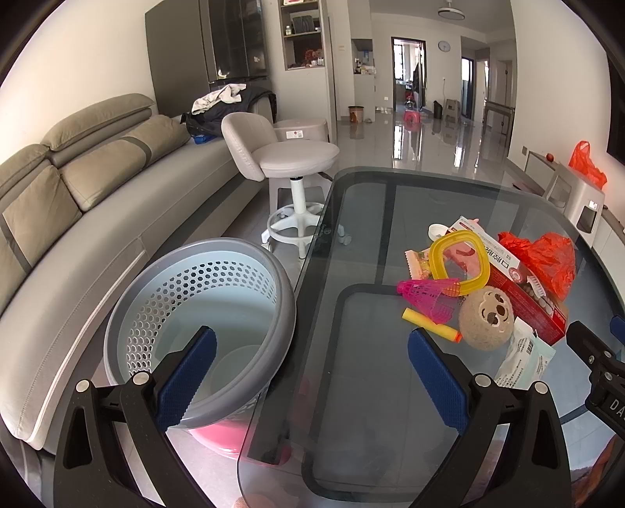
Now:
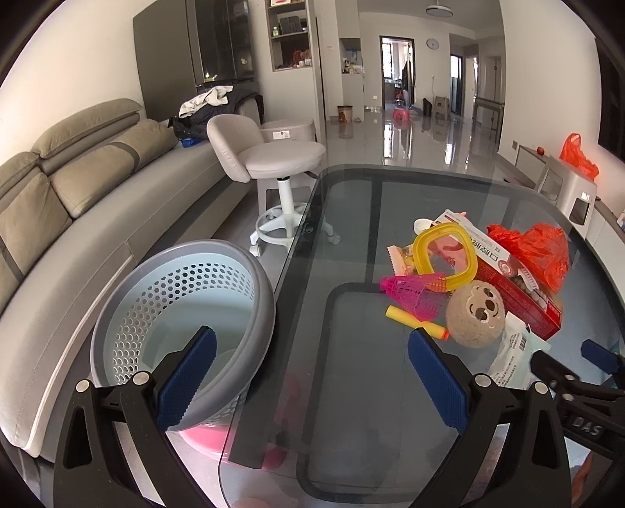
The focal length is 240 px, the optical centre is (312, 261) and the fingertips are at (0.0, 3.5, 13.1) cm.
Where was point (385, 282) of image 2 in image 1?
[402, 285]
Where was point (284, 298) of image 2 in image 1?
[303, 298]
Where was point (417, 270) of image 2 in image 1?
[432, 275]
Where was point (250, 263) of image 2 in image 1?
[270, 262]
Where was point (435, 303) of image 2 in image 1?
[448, 307]
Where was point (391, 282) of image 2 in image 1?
[408, 285]
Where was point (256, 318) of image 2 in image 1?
[279, 316]
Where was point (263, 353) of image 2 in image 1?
[284, 351]
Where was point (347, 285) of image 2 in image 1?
[357, 286]
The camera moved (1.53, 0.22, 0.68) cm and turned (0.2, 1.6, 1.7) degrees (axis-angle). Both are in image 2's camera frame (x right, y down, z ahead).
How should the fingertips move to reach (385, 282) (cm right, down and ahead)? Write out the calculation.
Match in image 1: (402, 285)
Lens distortion: too large to triangulate
Depth ≈ 24.8 cm
Right of the camera ≈ 7.8 cm
Down from the camera ≈ 2.3 cm
From the fingertips = (right, down, depth) - fingertips = (7.8, 2.3, 24.8) - (0.0, 3.5, 13.1) = (7.8, -1.2, 11.7) cm
Is that point where the fingertips would close? no
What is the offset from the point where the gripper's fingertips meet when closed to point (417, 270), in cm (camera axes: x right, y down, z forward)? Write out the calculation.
Match in image 1: (432, 275)
Lens distortion: small
With the camera's turn undone = (432, 275) rotated by (-0.2, -1.6, -1.7) degrees = (424, 272)
Disparity in x = 424 - 417 = 7 px, too small to triangulate
Depth ≈ 25.2 cm
Right of the camera ≈ 11.8 cm
Down from the camera ≈ 1.1 cm
From the fingertips = (right, down, depth) - fingertips = (11.8, 1.1, 25.2) - (0.0, 3.5, 13.1) = (11.8, -2.4, 12.1) cm
Is that point where the fingertips would close? no
